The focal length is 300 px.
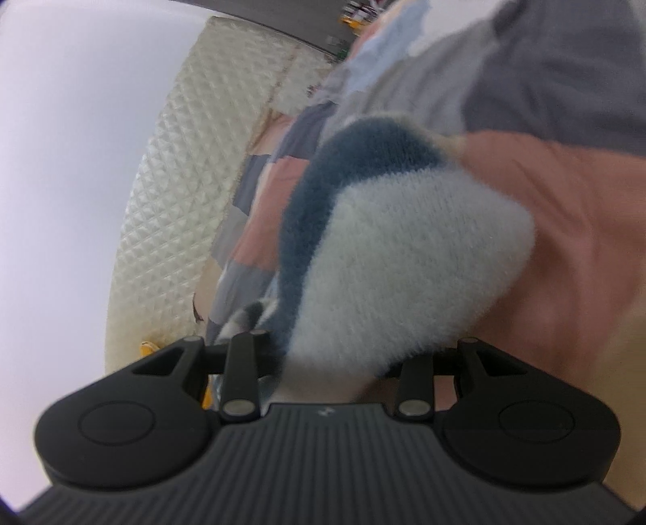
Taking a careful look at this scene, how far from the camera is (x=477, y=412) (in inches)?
2.02

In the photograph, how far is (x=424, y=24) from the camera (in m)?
0.299

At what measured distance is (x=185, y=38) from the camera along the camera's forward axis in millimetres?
853

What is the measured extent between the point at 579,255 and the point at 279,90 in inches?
39.90

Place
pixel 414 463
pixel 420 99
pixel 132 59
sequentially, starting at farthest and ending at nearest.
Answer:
pixel 132 59 > pixel 420 99 > pixel 414 463

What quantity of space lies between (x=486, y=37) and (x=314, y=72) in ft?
2.839

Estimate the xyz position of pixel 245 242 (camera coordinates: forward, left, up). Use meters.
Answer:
(0.667, 0.199, 0.021)

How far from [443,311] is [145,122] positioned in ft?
3.947

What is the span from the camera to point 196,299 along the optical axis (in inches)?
37.38

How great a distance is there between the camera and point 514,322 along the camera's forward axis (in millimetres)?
124

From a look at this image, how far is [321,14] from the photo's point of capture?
886 millimetres

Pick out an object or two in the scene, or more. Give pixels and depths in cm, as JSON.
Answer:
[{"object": "cream quilted headboard", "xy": [177, 201], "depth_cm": 91.8}, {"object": "garment", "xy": [396, 275], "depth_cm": 9.1}]

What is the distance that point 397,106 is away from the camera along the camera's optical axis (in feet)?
1.038

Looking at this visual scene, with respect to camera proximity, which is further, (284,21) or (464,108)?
(284,21)

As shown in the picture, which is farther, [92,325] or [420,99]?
[92,325]

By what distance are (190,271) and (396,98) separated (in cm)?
90.3

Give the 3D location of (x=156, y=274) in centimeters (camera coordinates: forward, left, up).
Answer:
(94.7, 63.3, -8.6)

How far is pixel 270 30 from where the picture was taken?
86.0 centimetres
